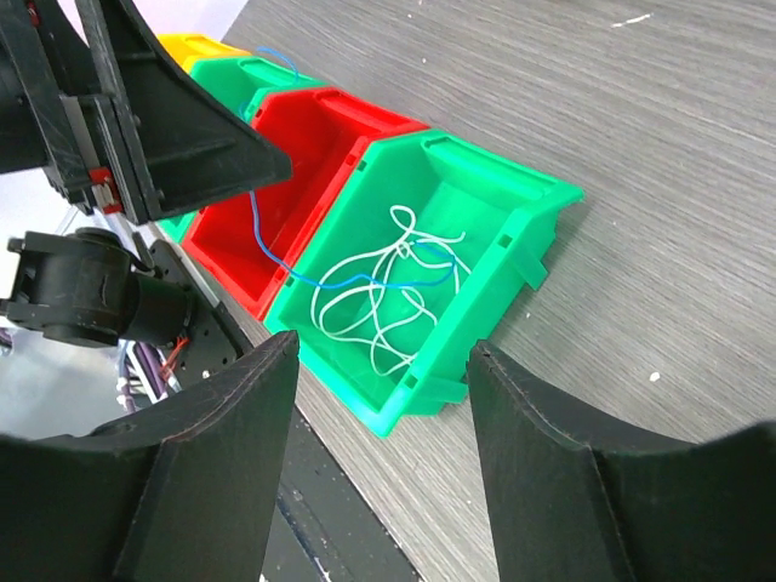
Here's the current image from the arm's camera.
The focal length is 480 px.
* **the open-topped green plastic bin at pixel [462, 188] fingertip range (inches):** 8.8
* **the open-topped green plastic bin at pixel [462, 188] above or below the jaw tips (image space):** above
